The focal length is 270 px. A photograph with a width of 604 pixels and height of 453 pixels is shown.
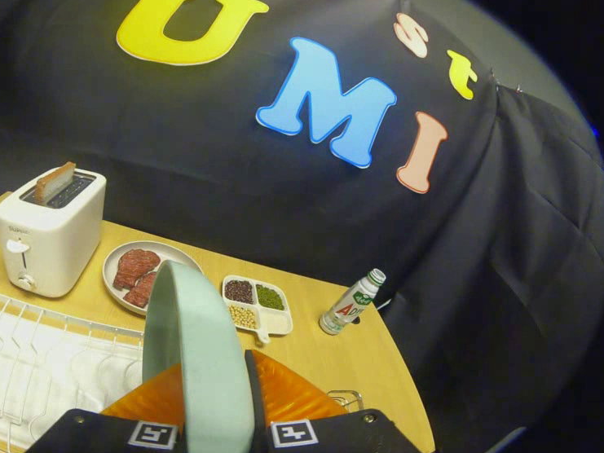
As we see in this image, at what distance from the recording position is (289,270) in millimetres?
823

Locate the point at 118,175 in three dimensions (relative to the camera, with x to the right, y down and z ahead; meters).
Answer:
(-0.415, -0.150, 0.507)

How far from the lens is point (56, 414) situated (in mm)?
127

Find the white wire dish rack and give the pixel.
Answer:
[9, 362]

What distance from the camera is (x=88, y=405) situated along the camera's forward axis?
171 mm

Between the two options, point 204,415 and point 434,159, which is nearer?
point 204,415

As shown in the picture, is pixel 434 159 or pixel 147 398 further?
pixel 434 159

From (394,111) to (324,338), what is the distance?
73.5 cm

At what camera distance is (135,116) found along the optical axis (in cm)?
46.5

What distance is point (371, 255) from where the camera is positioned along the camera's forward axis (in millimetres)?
923

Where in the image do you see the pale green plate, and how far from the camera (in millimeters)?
(197, 378), 71 millimeters

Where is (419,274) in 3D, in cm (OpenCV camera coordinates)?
(49.0, 20.2, 100.5)

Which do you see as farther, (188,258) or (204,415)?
(188,258)

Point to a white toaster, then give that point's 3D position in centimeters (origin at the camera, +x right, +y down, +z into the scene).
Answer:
[53, 230], at (-31.1, -0.4, 23.2)

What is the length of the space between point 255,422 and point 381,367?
0.616 metres

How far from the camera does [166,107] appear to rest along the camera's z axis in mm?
486

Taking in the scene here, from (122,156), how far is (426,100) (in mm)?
923

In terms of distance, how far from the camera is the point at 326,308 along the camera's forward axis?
2.296ft

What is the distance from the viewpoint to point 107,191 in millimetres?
510

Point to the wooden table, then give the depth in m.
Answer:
[353, 354], 0.559 m

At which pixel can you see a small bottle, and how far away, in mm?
(353, 301), 547 mm

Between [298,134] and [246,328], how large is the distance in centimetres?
52.3
